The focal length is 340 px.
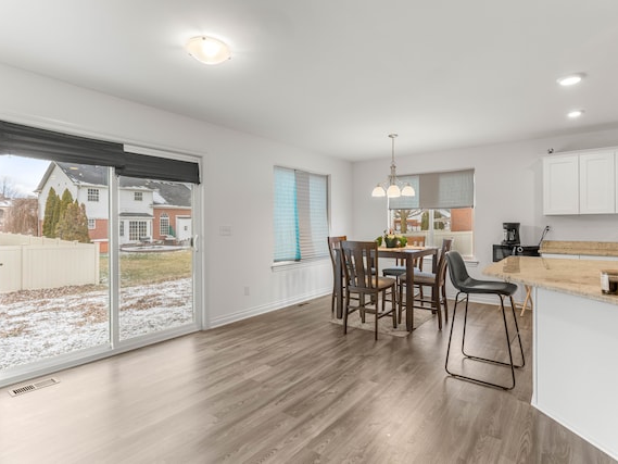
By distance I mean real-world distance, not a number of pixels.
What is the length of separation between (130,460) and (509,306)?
5003 mm

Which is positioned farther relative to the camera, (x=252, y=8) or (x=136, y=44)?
(x=136, y=44)

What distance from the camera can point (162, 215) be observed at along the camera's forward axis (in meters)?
3.80

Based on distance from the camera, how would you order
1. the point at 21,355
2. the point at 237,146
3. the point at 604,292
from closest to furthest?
the point at 604,292 → the point at 21,355 → the point at 237,146

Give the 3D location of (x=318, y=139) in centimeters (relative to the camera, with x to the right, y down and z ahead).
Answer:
(15, -136, 494)

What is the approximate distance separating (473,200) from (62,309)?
5538mm

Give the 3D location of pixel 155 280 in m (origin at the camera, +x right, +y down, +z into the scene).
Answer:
(-1.68, 0.54, 3.75)

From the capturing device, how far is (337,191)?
6.32 metres

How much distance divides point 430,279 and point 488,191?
2113 millimetres

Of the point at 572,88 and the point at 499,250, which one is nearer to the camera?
the point at 572,88

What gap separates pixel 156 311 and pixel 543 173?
5269mm

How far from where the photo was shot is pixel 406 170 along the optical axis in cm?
599

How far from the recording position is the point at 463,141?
5.00 m

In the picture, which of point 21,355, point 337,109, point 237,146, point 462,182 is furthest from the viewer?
point 462,182

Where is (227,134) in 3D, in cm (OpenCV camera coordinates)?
(-104, -126, 435)

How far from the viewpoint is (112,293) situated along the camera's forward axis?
336cm

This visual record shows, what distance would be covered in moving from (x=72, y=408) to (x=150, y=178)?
2171 millimetres

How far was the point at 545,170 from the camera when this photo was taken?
4.52 m

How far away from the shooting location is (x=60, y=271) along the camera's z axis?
10.1ft

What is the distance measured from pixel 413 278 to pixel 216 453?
282 cm

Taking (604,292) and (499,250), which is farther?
(499,250)

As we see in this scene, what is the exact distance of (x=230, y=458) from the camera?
1.80 metres

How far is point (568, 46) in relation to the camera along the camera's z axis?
90.3 inches
